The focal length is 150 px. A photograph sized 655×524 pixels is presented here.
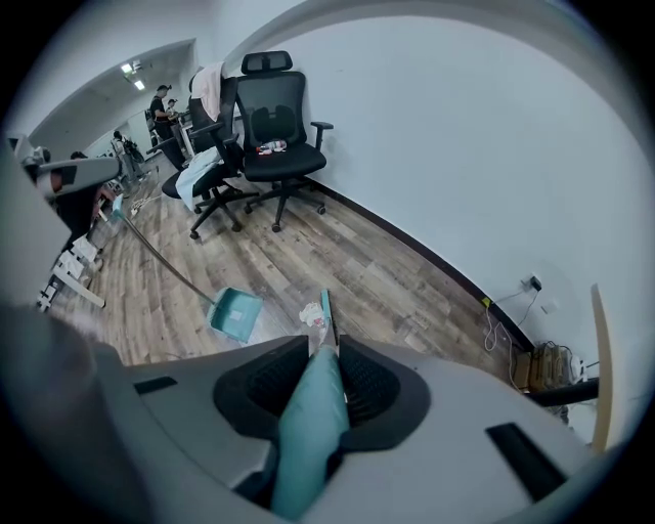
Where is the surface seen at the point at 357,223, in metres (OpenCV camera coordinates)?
(0.242, -0.285, 1.171)

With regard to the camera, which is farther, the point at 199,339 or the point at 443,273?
the point at 443,273

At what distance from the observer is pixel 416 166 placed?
27.85 inches

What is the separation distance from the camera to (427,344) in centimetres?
67.1

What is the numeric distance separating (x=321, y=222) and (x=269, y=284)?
599 millimetres

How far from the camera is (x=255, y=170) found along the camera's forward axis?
2.512 feet

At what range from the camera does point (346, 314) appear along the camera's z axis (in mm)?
767

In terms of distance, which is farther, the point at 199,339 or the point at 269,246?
the point at 269,246

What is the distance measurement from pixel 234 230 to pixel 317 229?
63.4 cm

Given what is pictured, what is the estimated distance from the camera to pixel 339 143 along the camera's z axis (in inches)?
37.63

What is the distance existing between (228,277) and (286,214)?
25.63 inches

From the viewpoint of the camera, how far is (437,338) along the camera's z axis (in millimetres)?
687

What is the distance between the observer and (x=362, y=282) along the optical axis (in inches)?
34.47

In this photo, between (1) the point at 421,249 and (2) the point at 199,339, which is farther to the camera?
(1) the point at 421,249

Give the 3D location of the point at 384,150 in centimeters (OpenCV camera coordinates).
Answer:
(34.4, -65.3, 77.9)

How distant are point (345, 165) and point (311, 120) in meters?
0.47

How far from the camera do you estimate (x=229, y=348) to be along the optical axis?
0.63 metres

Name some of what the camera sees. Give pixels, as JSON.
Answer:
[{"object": "teal broom handle", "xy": [304, 434]}]
